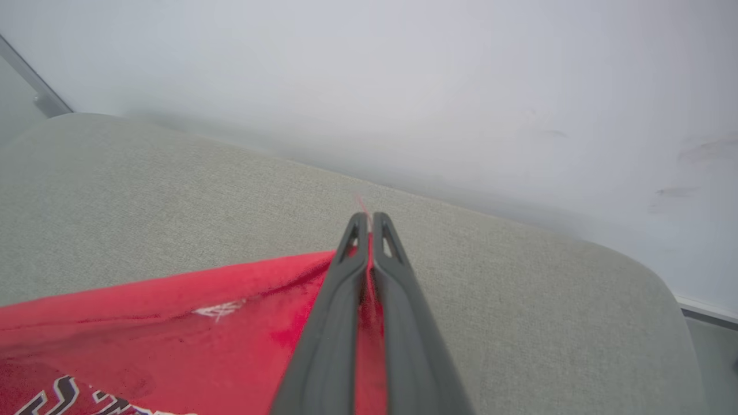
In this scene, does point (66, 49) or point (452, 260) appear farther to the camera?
point (66, 49)

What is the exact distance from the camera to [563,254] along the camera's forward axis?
389 millimetres

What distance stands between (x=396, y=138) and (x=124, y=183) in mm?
446

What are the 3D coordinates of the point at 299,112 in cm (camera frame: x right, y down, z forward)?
(-12.3, -16.7, 51.0)

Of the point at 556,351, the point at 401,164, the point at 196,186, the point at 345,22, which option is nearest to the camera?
the point at 556,351

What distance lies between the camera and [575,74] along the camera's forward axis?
1.100 feet

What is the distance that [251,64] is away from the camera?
1.519 ft

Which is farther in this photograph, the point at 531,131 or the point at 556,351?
the point at 531,131

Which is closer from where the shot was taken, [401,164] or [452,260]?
[452,260]

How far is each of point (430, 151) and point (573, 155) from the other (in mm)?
214

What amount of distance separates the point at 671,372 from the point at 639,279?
119 millimetres

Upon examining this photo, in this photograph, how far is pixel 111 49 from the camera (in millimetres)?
528

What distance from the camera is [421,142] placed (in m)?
0.48

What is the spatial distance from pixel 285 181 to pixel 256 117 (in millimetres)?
187

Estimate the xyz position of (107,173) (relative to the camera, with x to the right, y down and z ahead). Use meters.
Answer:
(-0.427, -0.049, 0.449)

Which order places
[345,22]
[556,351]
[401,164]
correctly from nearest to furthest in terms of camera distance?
[556,351] → [345,22] → [401,164]

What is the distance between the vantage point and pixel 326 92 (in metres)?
0.46

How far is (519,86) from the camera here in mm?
366

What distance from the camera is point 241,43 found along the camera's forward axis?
17.29 inches

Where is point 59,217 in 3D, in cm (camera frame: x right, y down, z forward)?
(-44.8, 2.0, 38.9)

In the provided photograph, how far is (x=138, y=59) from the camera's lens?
0.53 m

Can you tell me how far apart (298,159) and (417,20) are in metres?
0.37

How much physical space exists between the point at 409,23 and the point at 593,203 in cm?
42.0
